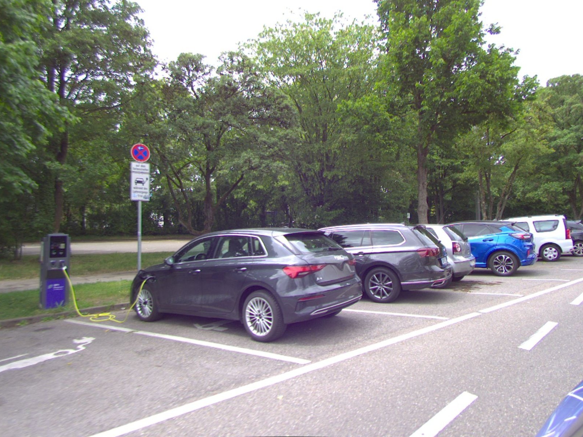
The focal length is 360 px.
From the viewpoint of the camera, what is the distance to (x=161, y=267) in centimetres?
592

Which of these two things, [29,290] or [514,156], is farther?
[514,156]

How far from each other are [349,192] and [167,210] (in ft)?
68.5

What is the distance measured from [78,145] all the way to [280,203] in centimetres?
1917

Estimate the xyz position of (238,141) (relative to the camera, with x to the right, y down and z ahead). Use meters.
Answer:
(-2.29, -3.21, 15.48)

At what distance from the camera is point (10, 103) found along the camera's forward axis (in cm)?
701

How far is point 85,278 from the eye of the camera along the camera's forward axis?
10809 mm

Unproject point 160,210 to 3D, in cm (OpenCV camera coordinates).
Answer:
(-1232, -74, 3394)

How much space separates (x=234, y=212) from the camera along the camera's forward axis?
36.6m

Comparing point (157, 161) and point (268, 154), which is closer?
point (157, 161)

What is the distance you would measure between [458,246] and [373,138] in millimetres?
8667

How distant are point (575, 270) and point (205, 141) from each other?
46.5 ft

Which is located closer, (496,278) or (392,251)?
(392,251)

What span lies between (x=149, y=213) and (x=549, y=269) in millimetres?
33988

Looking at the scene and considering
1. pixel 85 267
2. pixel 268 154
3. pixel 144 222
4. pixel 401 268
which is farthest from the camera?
pixel 144 222

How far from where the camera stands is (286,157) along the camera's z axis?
14.8 meters

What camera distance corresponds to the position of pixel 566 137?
24.9 metres

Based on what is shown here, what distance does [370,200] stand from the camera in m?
22.2

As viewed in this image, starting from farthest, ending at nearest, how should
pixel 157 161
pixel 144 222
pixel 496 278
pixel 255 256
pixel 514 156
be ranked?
pixel 144 222, pixel 514 156, pixel 157 161, pixel 496 278, pixel 255 256

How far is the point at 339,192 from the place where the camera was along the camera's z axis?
64.0ft

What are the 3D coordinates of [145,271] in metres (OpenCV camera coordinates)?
(-2.41, 0.85, 5.97)

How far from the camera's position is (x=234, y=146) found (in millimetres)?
14816

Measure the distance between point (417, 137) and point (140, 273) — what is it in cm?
1280
